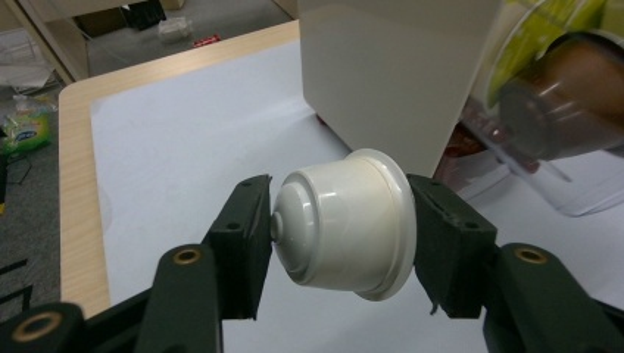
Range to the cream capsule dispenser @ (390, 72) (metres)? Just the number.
0.181
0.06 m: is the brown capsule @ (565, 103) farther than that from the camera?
Yes
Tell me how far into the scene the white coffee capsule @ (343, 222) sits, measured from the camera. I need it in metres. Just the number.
0.087
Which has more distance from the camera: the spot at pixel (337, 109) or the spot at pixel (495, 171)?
spot at pixel (337, 109)
